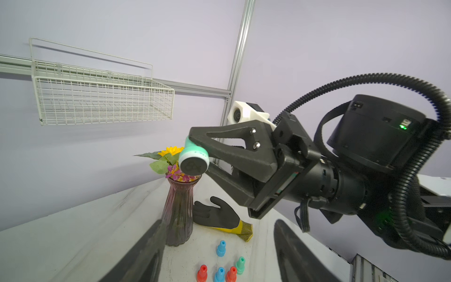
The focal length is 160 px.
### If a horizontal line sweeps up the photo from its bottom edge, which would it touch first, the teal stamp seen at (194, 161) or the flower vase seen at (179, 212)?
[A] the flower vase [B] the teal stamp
A

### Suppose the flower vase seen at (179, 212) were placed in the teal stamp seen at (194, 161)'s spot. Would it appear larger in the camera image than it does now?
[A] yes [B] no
A

